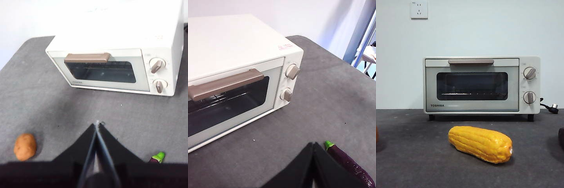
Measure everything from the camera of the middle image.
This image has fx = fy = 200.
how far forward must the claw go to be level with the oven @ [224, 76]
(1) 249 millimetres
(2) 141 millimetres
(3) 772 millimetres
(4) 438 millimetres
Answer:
1
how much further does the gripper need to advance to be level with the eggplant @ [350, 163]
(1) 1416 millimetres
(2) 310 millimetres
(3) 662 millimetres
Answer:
2
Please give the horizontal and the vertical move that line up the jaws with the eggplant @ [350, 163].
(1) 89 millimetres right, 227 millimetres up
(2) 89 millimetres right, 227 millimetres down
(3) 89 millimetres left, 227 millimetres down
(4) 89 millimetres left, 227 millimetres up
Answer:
2
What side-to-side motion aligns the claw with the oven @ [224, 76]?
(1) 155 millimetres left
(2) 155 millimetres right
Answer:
1
